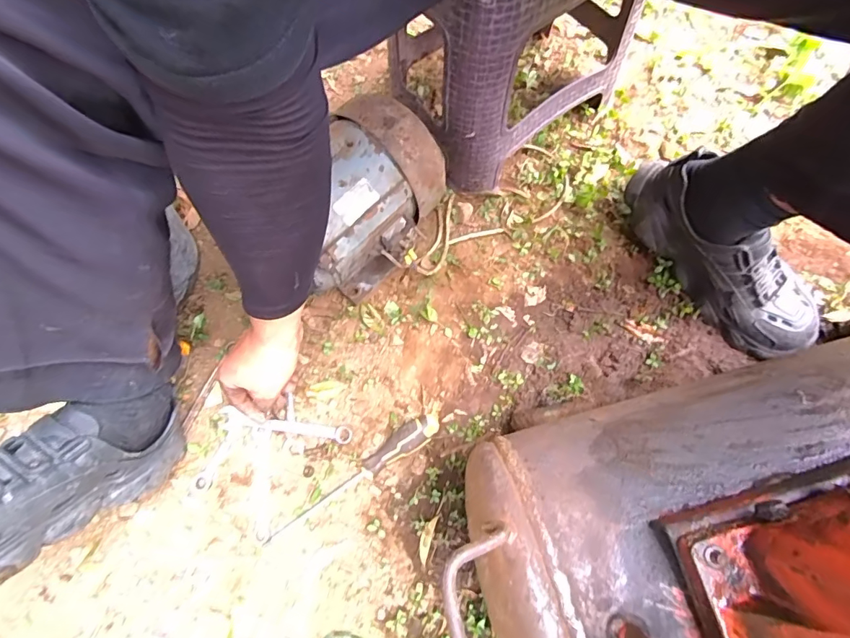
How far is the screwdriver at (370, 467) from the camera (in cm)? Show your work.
Edge pixels: (264, 539), (439, 422)
True span across the line of sight: about 25.5 cm
Span in pixels = sqrt((439 - 264)^2 + (539 - 422)^2) = 211 px
Focal length: about 450 px
Distance from the camera = focal length * true span / span in pixels = 450 * 25.5 / 211 = 54.4 cm
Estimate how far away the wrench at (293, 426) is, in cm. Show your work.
Edge pixels: (220, 412), (351, 437)
True span across the line of sight: about 16.9 cm
Span in pixels = sqrt((351 - 220)^2 + (437 - 412)^2) = 133 px
Distance from the camera = focal length * true span / span in pixels = 450 * 16.9 / 133 = 57.2 cm
